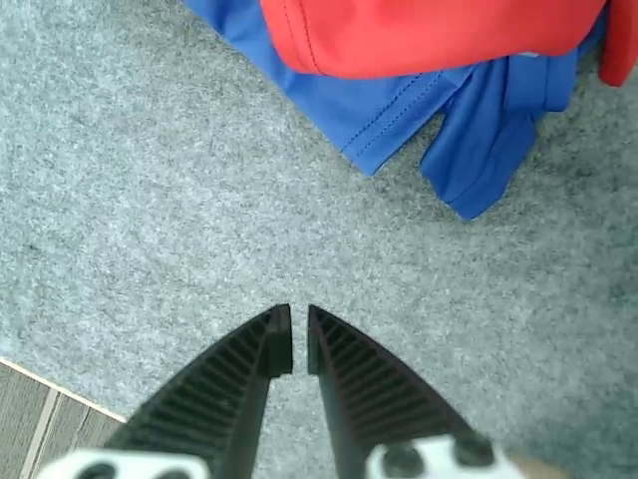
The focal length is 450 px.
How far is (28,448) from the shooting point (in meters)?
1.16

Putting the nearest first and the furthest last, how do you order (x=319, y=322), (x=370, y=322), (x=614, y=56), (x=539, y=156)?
(x=319, y=322)
(x=614, y=56)
(x=539, y=156)
(x=370, y=322)

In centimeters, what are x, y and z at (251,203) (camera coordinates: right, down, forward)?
(-3.6, -2.1, 24.7)

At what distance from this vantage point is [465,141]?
7.88 inches

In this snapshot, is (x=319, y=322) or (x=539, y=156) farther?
(x=539, y=156)

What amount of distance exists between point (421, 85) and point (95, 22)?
177mm

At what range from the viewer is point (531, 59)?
18.0cm

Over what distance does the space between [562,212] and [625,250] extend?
3.7cm

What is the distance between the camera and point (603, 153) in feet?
0.73

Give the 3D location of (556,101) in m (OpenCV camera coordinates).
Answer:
(0.100, -0.058, 0.188)

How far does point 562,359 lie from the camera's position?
0.24 meters

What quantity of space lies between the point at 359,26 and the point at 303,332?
16.0 centimetres

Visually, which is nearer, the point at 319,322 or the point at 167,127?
the point at 319,322

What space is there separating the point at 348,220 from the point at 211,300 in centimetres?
9.2

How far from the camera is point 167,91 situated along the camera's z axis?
24.2cm

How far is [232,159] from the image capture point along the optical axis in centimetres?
24.4

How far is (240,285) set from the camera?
256 millimetres

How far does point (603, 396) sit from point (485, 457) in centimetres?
21.7

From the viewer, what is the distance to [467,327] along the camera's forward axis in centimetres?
24.3

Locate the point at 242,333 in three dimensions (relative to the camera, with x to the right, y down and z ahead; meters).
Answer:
(-0.020, 0.024, 0.118)

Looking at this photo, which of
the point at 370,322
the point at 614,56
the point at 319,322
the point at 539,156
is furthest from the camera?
the point at 370,322

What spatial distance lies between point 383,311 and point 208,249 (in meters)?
0.10

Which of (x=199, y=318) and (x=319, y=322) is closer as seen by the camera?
(x=319, y=322)
